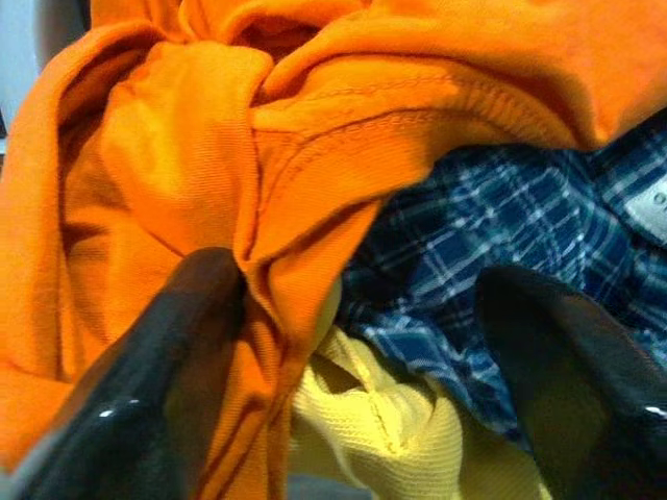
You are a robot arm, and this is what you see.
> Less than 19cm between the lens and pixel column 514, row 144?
Yes.
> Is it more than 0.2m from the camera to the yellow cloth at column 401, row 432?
No.
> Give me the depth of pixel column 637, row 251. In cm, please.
Looks like 12.6cm.
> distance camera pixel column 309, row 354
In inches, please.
It's roughly 3.6in from the lens.
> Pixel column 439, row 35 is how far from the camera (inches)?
Pixel column 439, row 35 sits about 3.2in away.
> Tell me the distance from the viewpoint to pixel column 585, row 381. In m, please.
The depth is 0.063m.
